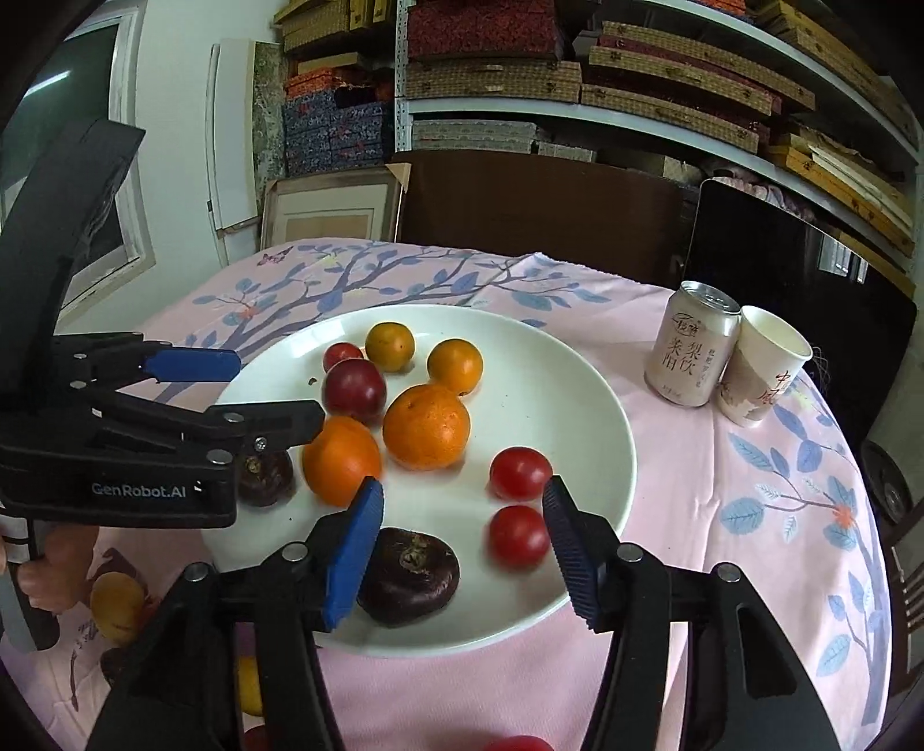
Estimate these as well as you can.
Q: I'm curious, is the orange fruit near (428, 423) wider than 3cm?
A: Yep
Q: Which lateral direction should the paper cup be displaced in so that it is horizontally centred in the frame, the camera remaining stationary?
A: left
Q: Compared to the orange fruit near (428, 423), does the paper cup lie to the left or the right in this wrist-camera image?
A: right
